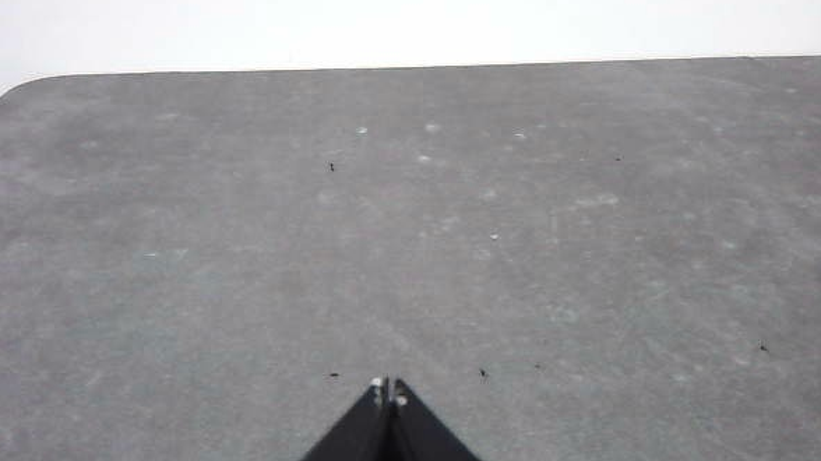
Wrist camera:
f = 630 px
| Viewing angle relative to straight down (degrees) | 60 deg |
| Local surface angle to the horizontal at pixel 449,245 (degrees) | 0 deg |
